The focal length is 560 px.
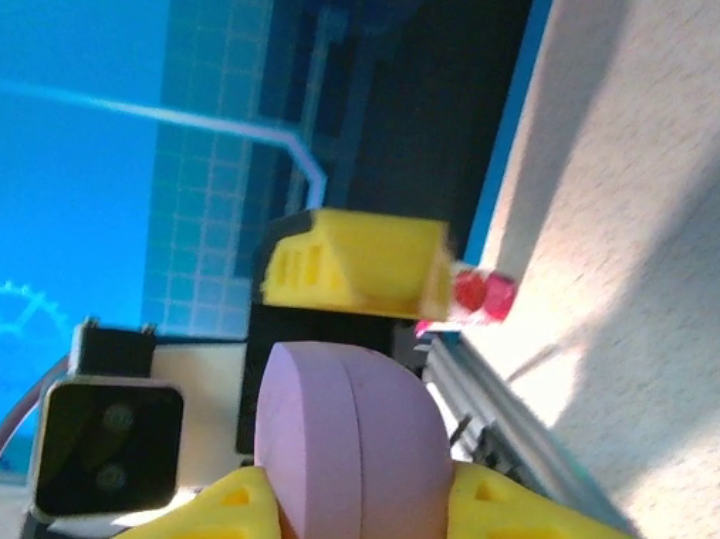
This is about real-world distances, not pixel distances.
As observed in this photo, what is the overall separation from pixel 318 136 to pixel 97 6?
27.7 cm

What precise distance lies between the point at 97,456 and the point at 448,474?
0.13 meters

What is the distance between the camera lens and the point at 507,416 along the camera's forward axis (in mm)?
558

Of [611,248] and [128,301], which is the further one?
[128,301]

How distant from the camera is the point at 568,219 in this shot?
1.702 feet

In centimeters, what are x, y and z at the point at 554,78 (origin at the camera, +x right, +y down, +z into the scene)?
(20.2, -19.8, 58.6)

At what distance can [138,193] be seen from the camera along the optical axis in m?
0.67

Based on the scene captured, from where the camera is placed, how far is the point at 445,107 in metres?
0.70

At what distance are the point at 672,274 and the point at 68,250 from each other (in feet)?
2.12

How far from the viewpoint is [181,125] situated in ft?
2.16

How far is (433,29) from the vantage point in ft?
2.22

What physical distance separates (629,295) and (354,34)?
0.44 metres

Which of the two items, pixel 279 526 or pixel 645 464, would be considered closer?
pixel 279 526

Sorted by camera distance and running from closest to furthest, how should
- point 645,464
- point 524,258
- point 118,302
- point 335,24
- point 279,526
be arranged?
point 279,526, point 645,464, point 524,258, point 335,24, point 118,302

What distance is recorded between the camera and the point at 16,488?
27.76 inches

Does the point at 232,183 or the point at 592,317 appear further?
the point at 232,183

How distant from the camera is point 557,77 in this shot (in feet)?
1.91

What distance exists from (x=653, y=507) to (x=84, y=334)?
0.37 m

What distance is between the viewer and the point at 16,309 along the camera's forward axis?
0.69m

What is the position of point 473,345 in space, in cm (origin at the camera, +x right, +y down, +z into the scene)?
(13.7, 9.2, 67.1)

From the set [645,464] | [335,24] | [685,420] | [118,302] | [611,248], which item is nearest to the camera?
[685,420]

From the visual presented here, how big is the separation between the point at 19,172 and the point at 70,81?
122mm

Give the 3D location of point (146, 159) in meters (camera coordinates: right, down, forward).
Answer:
(-0.253, -0.130, 0.662)
